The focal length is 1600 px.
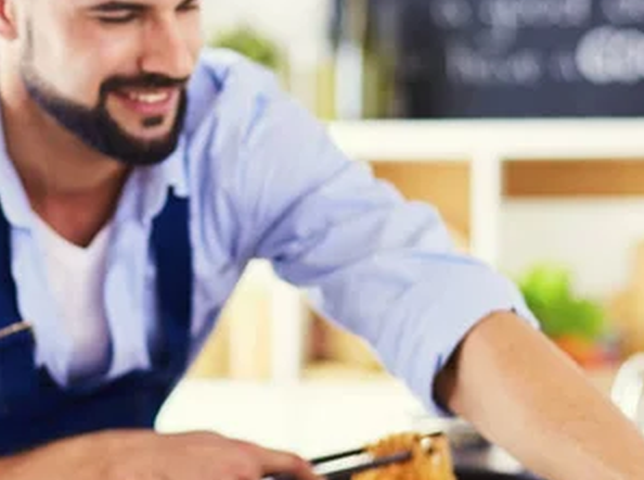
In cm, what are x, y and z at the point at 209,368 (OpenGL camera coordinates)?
(-31, -35, -435)

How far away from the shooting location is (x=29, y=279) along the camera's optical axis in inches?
74.9

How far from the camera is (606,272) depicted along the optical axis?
169 inches

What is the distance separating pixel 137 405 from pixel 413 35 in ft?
8.44

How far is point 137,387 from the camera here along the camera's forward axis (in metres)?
1.99

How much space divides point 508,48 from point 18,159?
259 cm

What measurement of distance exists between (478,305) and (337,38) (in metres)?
2.67

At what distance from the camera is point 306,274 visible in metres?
2.04

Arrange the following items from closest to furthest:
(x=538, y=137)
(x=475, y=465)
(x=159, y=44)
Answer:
1. (x=159, y=44)
2. (x=475, y=465)
3. (x=538, y=137)

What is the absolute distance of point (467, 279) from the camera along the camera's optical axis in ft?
6.04

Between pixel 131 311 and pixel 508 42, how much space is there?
2.60m

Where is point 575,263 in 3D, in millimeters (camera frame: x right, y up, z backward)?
(690, -65, -4319)

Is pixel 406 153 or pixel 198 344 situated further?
pixel 406 153

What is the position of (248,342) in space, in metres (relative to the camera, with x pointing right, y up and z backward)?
(-0.20, -0.27, -4.30)

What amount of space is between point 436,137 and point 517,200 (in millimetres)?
343

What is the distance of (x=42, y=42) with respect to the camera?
188 centimetres

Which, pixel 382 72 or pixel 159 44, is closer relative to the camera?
pixel 159 44

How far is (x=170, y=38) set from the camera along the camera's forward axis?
1.82 metres

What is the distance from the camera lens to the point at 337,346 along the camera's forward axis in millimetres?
4412

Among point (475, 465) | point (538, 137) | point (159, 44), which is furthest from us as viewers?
point (538, 137)

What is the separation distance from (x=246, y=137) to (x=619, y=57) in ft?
8.15

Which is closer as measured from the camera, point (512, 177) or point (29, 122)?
point (29, 122)

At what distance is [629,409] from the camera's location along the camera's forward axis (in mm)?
2305
